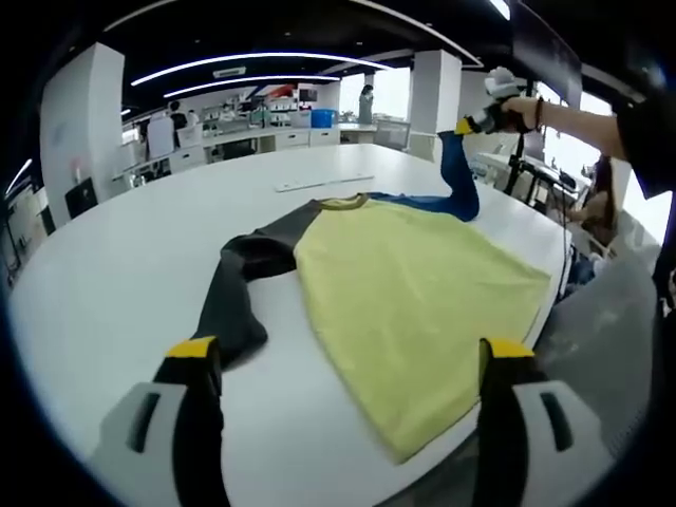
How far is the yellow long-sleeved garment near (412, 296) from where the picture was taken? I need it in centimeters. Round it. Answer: about 26 cm
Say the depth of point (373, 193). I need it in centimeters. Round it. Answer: about 52 cm
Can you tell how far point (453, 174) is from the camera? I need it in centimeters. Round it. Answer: about 46 cm
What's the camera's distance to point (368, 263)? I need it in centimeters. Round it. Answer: about 30 cm
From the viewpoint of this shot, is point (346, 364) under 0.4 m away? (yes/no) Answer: yes
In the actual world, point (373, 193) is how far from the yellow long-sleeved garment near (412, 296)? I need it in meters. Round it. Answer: about 0.32 m
